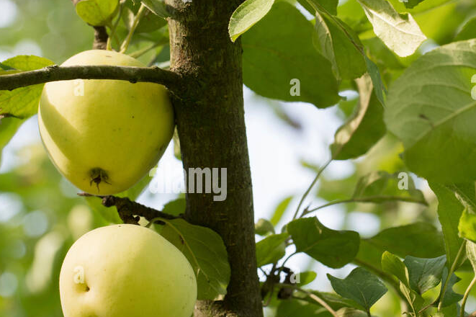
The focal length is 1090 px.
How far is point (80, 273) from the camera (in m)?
0.581
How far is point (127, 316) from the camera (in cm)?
56.8
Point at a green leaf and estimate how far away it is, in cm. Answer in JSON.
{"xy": [460, 114], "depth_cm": 48.1}
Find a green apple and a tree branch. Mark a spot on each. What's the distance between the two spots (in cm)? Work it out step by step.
Green apple: at (104, 127), depth: about 57.3 cm
Tree branch: at (66, 74), depth: about 52.7 cm
Gap across the image: about 2.6 cm
Depth gap = 57.3 - 52.7 = 4.6 cm
Distance = sqrt(gap across the image^2 + depth gap^2) = sqrt(2.6^2 + 4.6^2) = 5.3 cm
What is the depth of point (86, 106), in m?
0.574
